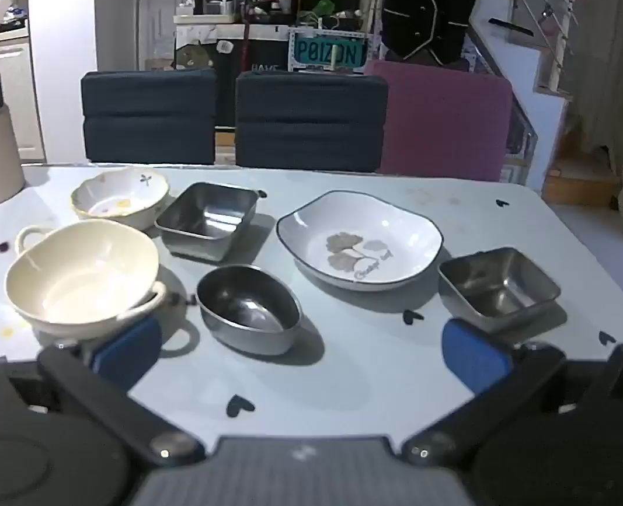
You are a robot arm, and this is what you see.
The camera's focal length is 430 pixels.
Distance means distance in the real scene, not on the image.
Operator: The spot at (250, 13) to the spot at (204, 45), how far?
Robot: 30.4 centimeters
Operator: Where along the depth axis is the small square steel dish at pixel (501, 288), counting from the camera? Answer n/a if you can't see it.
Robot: 53.0 centimeters
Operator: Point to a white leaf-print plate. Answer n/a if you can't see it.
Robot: (361, 250)
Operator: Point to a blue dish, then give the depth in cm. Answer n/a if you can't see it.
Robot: n/a
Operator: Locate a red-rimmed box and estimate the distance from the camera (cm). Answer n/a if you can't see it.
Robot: n/a
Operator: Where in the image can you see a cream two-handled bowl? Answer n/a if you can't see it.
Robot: (84, 273)
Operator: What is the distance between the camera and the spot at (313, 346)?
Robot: 43.5 centimeters
